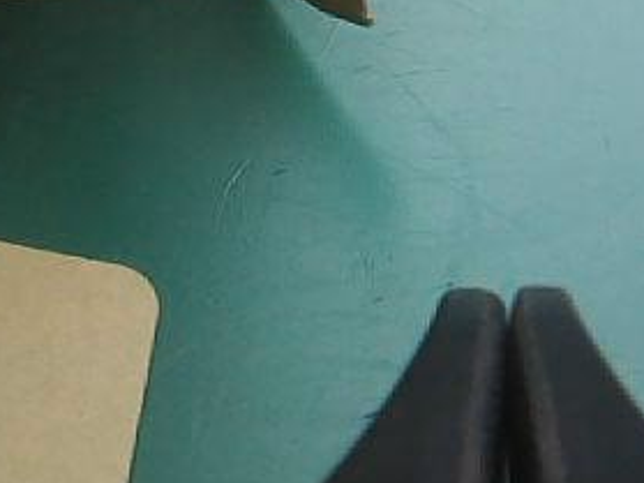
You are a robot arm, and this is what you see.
[request] Give me the depth of the point at [624, 79].
[1] 17.4 cm [2] 35.5 cm
[reply] 2
[request] I want to know how far the point at [317, 45] is from the camera.
[1] 23.5 cm [2] 14.6 cm [3] 37.8 cm
[reply] 3
[request] How far does the point at [75, 359] sit from the point at [317, 45]?
[1] 21.2 cm [2] 12.8 cm
[reply] 2
